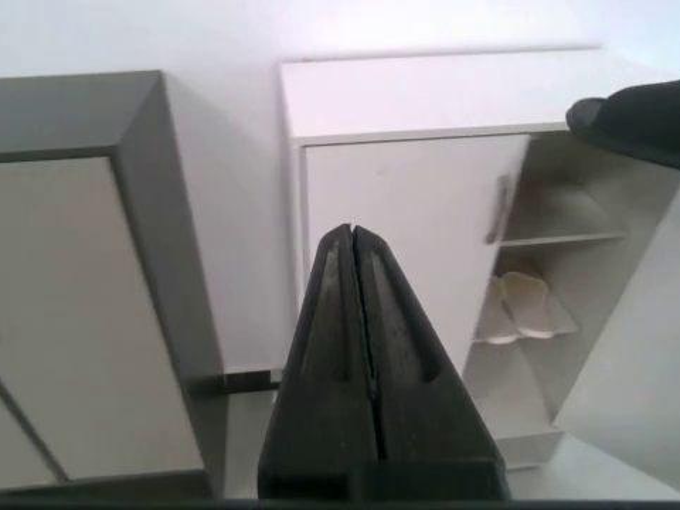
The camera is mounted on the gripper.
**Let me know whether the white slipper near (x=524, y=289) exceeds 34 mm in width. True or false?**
True

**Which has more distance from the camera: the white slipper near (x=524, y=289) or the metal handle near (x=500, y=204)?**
The white slipper

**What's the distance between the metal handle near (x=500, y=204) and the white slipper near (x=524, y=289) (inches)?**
13.3 in

